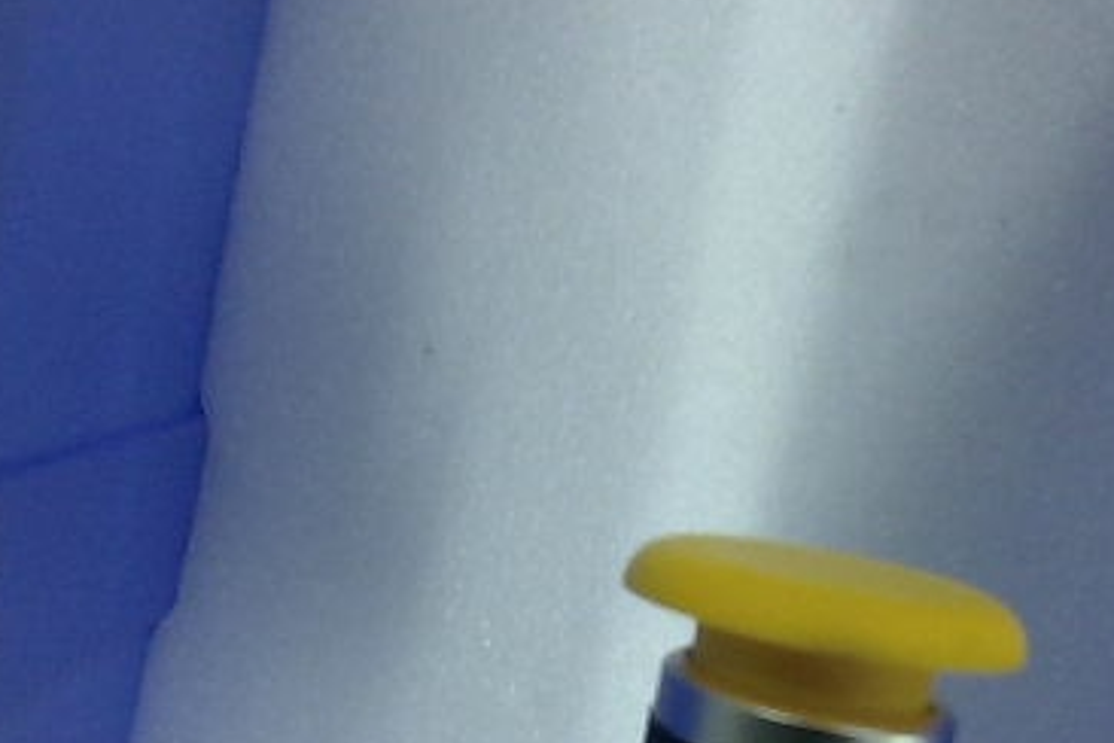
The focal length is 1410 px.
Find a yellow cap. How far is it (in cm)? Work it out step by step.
Pixel: (811, 631)
Opposite edges: (645, 599), (1009, 672)
Apparent size = √((1009 - 645)² + (672 - 599)²) = 371 px
Physical size ≈ 3.5 cm
Depth = focal length × physical size / apparent size = 1410 × 3.5 / 371 = 13.3 cm
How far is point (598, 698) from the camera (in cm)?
23.6
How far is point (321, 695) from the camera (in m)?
0.234
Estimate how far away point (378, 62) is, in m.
0.220
